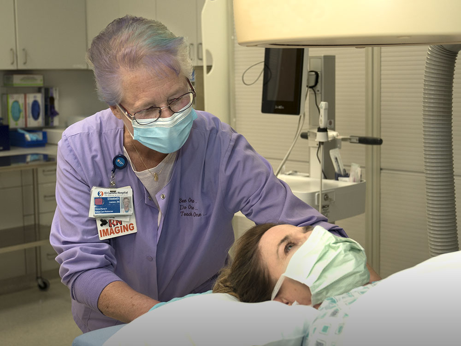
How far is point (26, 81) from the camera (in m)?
4.207
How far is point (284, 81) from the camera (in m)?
2.504
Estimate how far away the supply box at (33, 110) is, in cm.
431.2
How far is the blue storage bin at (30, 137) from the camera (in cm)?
425.8
